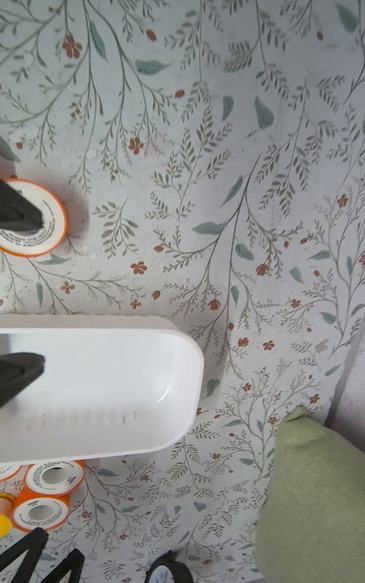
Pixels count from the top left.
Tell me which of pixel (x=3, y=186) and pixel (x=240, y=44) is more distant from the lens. pixel (x=240, y=44)
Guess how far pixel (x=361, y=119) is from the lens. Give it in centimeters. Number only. 29.9
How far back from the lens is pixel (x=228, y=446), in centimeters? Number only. 40.2
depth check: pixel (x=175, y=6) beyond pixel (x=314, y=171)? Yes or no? No
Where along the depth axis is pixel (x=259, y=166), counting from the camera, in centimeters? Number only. 28.9
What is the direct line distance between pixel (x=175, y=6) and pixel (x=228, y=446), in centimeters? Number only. 54.0
